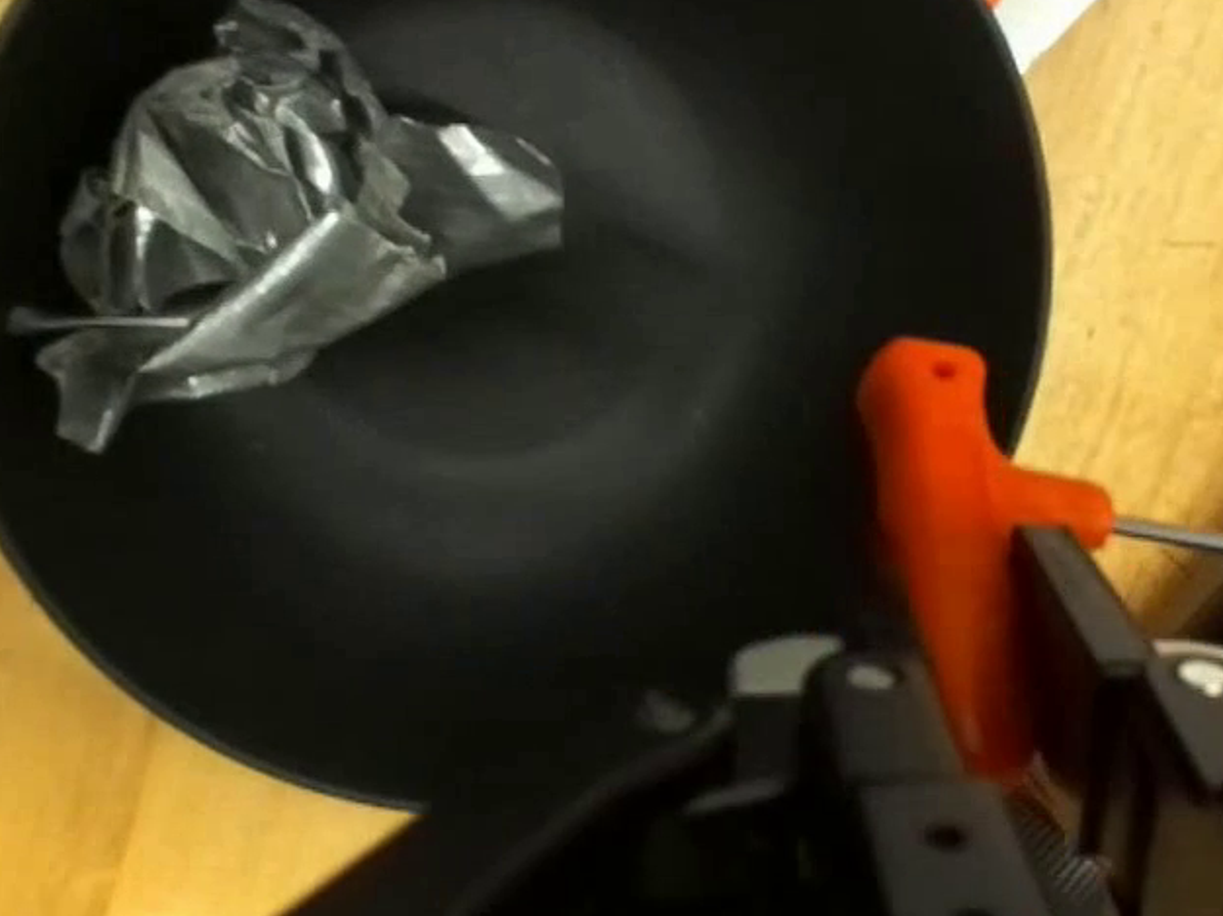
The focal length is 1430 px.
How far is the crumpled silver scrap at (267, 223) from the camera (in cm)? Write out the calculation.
Actual span ~ 5.2 cm
Opposite edges: (187, 63), (329, 346)
Apparent span = sqrt((329 - 187)**2 + (346 - 63)**2) = 317 px
Depth = focal length * actual span / apparent span = 1430 * 5.2 / 317 = 23.5 cm
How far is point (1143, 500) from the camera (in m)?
0.34
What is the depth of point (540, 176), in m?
0.24
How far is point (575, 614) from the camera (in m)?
0.28
